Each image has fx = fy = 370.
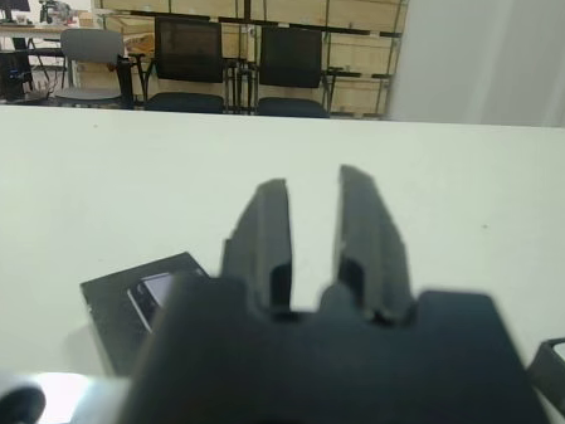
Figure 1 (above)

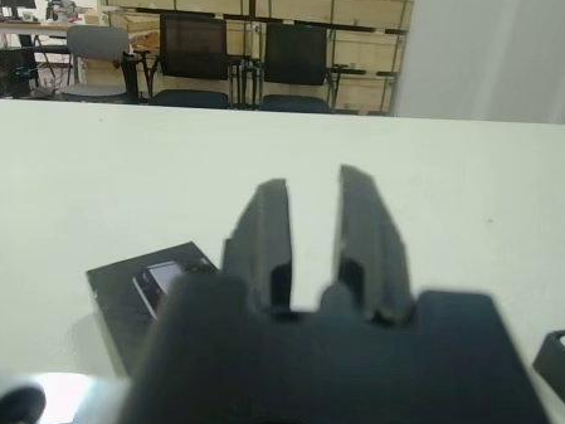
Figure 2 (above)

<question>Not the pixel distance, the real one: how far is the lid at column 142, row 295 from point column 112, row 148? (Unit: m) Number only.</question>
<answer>0.31</answer>
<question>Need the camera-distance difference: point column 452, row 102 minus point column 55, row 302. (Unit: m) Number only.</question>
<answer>2.23</answer>
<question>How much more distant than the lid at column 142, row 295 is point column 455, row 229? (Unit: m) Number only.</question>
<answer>0.12</answer>
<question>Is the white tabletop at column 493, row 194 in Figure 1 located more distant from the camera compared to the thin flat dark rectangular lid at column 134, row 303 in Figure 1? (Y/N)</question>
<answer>Y</answer>
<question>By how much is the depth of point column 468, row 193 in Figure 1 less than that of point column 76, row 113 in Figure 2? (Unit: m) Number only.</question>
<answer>0.18</answer>
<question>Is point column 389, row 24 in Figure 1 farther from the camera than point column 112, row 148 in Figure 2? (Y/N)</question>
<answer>Y</answer>
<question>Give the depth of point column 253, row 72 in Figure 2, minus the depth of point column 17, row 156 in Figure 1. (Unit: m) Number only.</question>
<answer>1.99</answer>
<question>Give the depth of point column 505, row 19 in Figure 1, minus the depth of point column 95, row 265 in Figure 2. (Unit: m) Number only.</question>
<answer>1.79</answer>
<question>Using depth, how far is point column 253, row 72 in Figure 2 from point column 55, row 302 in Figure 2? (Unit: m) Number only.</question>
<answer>2.40</answer>
